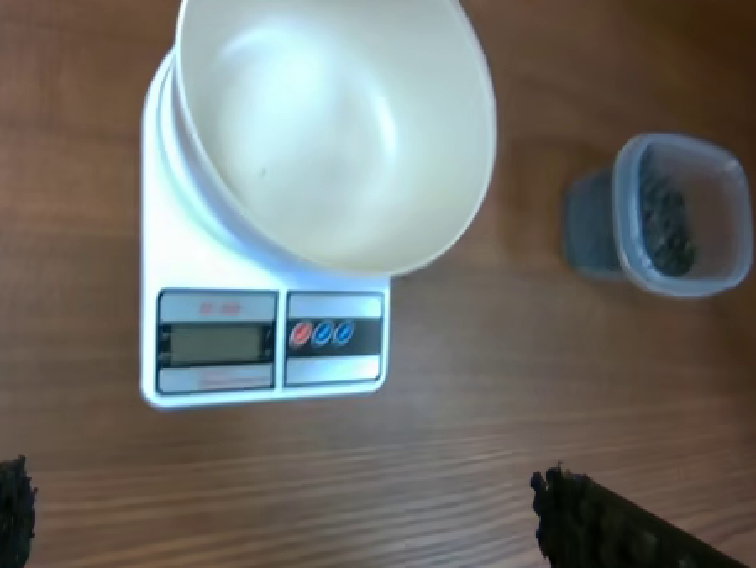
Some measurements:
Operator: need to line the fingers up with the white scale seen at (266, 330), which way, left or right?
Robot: left
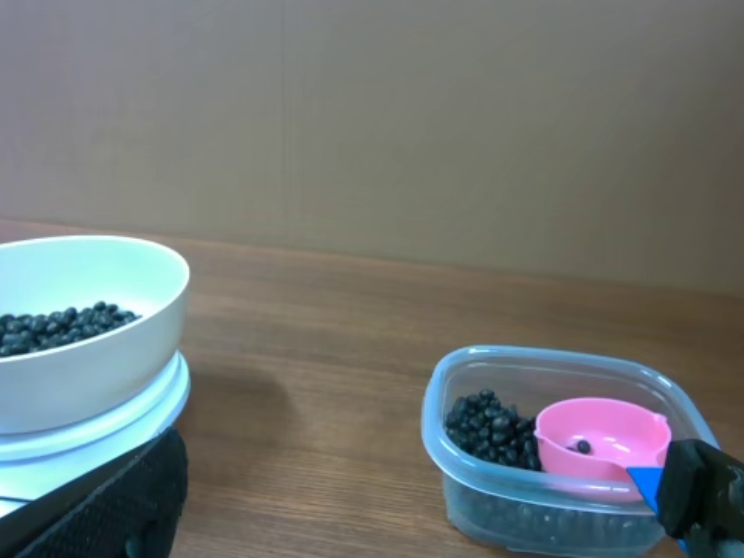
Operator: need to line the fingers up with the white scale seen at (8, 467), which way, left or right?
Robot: left
